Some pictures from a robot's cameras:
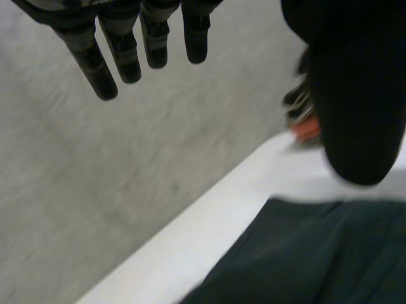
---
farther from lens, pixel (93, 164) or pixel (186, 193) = Pixel (186, 193).
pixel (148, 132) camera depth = 0.700m.
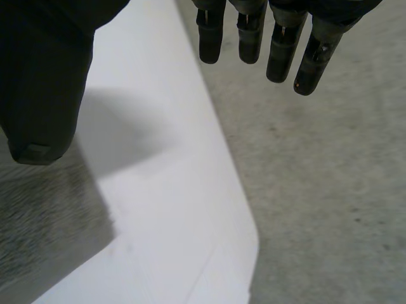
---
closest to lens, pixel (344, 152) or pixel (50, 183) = Pixel (50, 183).
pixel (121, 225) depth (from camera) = 0.211m.
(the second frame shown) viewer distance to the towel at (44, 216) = 0.158m.
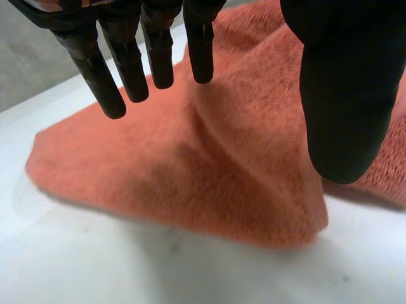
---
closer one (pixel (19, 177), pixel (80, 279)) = Pixel (80, 279).
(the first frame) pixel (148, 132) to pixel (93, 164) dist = 0.171m.
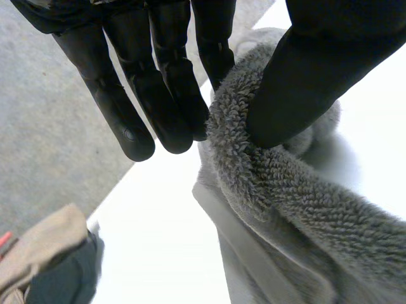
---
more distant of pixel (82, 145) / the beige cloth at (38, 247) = Pixel (82, 145).
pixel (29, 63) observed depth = 0.592m.
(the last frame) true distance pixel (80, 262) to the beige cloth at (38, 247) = 0.059m.
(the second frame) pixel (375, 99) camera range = 0.450m.
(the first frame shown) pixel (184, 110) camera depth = 0.773m.
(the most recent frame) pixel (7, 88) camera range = 0.581m.
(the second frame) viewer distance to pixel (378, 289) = 0.517m.
